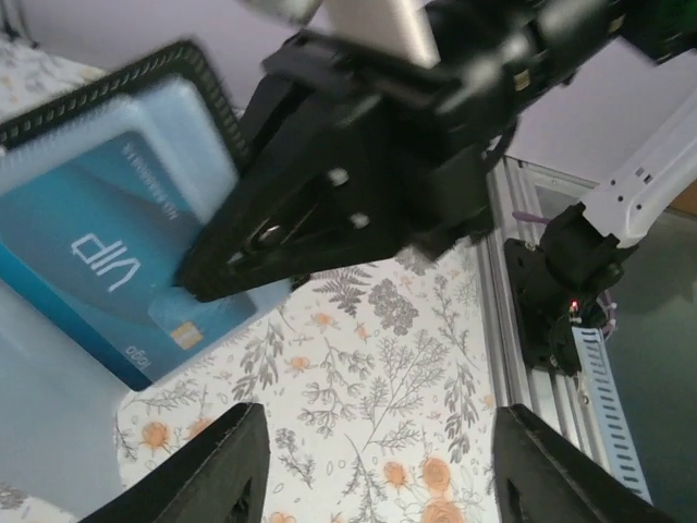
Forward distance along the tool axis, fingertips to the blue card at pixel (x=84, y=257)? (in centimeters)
5.5 centimeters

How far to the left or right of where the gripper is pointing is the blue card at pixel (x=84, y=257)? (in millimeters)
89 millimeters left

